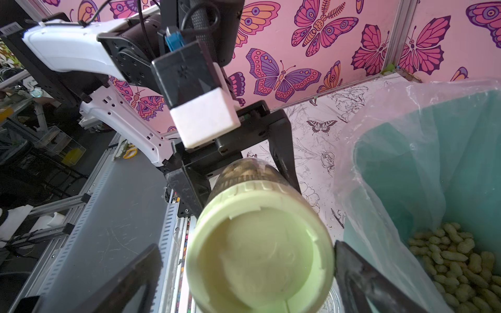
Pulling the teal bin near (418,177) to centre it in the picture: is the trailing edge its left or right side? Answer: right
If only the right half of the picture were kept, would the part of the teal bin near (418,177) be cropped out? Answer: no
